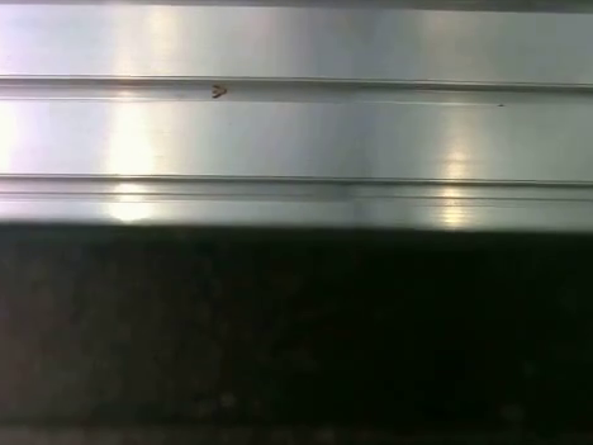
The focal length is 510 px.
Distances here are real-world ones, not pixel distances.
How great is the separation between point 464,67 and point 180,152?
122mm

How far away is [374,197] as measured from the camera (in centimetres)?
20.4

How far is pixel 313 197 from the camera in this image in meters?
0.204

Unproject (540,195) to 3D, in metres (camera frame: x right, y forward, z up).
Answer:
(0.098, 0.207, 0.011)

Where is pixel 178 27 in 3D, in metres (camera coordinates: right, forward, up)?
(-0.049, 0.207, 0.080)

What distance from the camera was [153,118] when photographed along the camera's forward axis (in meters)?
0.204

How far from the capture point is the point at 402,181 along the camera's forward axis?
0.676 ft

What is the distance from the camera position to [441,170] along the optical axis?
20.8 centimetres

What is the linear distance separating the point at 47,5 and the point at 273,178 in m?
0.117

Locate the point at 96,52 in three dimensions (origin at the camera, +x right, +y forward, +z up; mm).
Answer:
(-82, 204, 69)

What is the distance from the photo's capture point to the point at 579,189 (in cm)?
20.9

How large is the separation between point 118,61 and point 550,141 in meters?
0.179

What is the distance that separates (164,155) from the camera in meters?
0.202

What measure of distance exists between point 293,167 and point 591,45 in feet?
0.439

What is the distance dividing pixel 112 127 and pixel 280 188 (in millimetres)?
73

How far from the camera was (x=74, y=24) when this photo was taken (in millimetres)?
204

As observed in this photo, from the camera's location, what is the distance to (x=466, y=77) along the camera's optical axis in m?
0.212

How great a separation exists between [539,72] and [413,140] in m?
0.060
